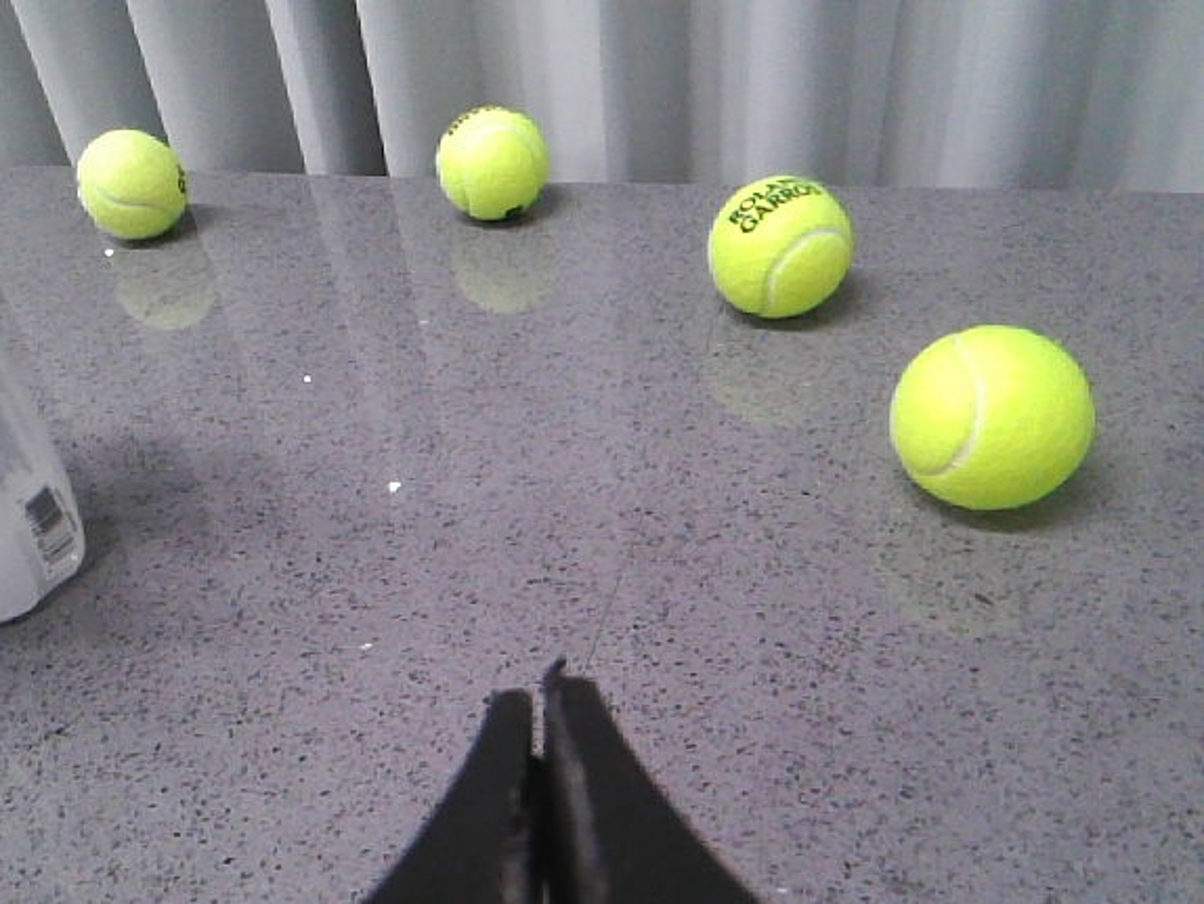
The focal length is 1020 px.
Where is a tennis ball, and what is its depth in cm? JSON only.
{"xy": [991, 407], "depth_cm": 34.7}
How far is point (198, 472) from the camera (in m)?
0.450
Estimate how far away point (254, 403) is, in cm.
49.5
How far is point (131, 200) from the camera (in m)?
0.632
